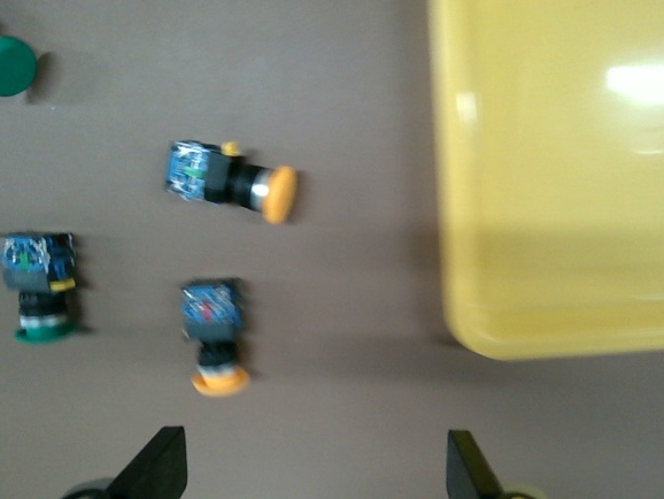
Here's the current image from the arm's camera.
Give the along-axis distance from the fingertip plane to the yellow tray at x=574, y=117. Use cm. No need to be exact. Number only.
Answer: 14
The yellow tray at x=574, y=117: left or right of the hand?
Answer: right
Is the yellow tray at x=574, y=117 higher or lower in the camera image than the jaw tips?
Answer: higher
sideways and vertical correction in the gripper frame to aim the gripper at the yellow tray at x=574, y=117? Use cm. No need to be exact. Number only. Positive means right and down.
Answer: 16, -15
